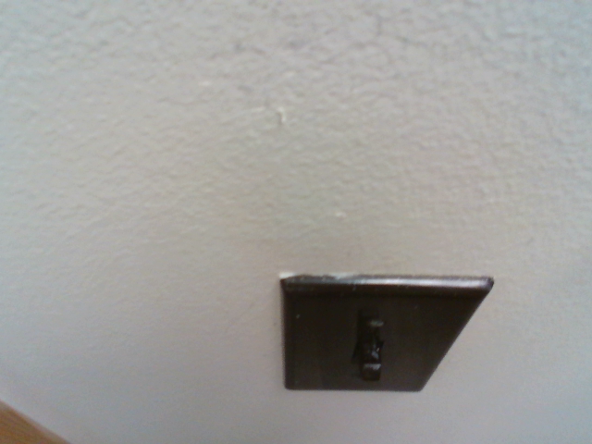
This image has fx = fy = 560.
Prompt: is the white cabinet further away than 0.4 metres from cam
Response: White cabinet not visible.

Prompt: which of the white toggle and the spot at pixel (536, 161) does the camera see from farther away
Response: Not in view.

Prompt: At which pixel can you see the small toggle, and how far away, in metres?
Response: (371, 344), 0.21 metres

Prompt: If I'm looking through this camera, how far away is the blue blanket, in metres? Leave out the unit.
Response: Not in frame.

